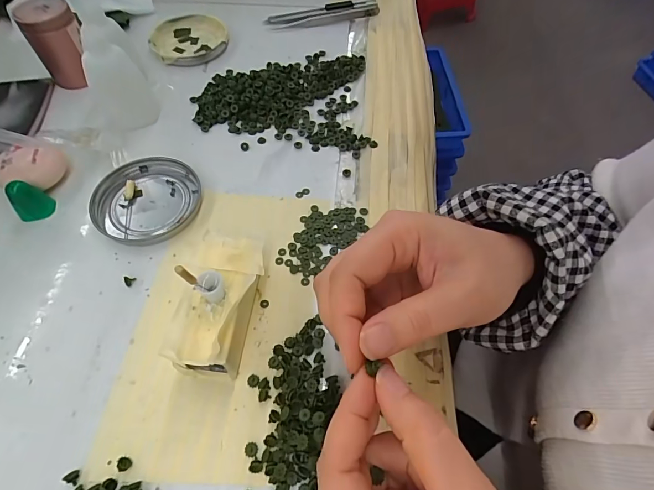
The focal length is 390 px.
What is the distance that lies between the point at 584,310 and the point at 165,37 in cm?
46.4

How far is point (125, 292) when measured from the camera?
0.262 metres

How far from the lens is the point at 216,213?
0.295m

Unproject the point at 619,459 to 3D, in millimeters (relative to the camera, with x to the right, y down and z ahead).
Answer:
(143, 105, 189)

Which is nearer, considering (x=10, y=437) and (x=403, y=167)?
(x=10, y=437)

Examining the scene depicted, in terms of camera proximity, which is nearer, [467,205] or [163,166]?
[467,205]

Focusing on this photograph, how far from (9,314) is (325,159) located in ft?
0.818

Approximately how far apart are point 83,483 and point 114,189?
20.3cm

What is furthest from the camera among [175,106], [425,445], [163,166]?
[175,106]

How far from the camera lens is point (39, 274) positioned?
0.269 m

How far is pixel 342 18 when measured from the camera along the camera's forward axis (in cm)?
43.7

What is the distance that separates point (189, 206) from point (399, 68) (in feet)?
0.829

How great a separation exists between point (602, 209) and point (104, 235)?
0.367 m

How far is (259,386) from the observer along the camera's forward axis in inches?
8.96

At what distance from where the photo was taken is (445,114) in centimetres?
101.2

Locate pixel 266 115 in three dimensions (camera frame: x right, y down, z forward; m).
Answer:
(-0.054, -0.117, 0.348)

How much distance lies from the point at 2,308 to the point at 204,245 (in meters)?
0.145

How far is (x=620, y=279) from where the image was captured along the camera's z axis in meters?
0.221

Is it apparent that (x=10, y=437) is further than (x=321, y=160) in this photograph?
No

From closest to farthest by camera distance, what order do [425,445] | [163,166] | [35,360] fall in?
[425,445]
[35,360]
[163,166]

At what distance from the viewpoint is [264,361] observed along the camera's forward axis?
0.237 m

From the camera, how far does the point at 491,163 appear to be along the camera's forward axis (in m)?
1.800

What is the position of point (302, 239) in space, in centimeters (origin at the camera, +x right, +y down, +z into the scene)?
(-1.8, -0.4, 28.3)
